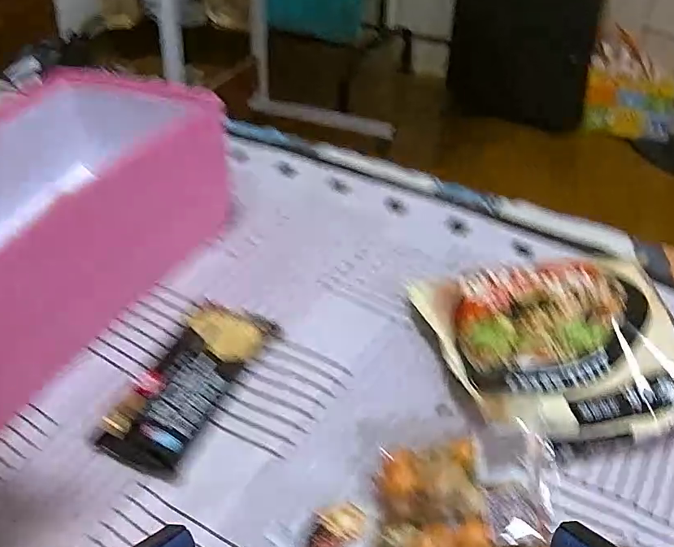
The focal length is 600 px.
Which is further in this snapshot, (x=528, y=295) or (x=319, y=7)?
(x=319, y=7)

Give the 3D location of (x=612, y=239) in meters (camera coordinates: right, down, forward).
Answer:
(0.230, -0.036, 0.478)

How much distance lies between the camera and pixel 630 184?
4.507ft

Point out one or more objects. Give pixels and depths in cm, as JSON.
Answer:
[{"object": "black suitcase", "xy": [523, 25], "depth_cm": 136.8}, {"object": "cream noodle pack", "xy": [567, 342], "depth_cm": 31.7}, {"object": "pink box", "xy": [54, 254], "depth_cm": 32.7}]

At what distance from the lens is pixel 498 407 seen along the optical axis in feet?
0.971

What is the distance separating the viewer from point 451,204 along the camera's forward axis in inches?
19.69

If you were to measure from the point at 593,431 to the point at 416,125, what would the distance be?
1314 millimetres

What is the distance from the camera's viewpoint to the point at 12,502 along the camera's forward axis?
28.8cm

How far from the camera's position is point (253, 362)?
36.1 centimetres

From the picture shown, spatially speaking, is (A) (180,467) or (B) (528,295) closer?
(A) (180,467)

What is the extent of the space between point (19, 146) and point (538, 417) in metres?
0.471

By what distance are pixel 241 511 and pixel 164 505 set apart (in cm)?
4.1

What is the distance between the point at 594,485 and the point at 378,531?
0.128 meters

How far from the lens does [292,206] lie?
491 millimetres

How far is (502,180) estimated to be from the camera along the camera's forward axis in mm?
1344

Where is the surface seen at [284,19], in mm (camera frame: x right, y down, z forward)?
(-139, -661, 1467)

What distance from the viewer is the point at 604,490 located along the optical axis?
0.936ft

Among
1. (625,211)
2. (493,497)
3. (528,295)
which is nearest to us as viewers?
(493,497)
